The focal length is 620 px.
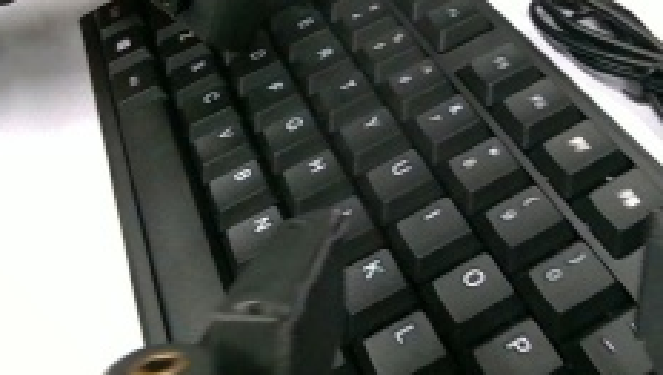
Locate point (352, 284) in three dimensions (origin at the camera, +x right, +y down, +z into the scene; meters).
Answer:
(0.005, 0.022, 0.142)

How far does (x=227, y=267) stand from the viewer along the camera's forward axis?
6.49 inches

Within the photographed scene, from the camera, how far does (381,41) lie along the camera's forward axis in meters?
0.192

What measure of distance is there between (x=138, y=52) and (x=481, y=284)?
15.6 centimetres

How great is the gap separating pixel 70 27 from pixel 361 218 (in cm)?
19.6

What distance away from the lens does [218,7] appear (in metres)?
0.188

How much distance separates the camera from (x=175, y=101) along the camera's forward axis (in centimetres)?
21.1

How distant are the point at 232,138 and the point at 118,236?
48mm

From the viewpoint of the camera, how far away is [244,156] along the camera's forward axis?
182 millimetres

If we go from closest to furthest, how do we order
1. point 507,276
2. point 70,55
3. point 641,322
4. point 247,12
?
1. point 641,322
2. point 507,276
3. point 247,12
4. point 70,55

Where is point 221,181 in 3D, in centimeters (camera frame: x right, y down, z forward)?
(-2.9, -0.1, 17.7)

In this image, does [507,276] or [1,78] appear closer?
[507,276]

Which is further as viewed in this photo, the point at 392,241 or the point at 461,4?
the point at 461,4

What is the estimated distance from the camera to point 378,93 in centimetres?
18.7

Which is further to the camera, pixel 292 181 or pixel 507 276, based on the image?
pixel 292 181

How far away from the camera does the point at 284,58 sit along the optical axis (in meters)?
0.208

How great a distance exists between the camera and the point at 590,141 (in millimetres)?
143

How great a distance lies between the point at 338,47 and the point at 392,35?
0.018 meters

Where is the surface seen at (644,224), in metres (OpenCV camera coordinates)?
(0.069, 0.008, 0.128)

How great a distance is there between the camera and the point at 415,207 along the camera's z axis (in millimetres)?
154

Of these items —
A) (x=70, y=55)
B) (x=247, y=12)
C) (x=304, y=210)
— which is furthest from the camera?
(x=70, y=55)

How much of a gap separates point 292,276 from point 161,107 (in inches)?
5.63

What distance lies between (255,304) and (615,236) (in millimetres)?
90
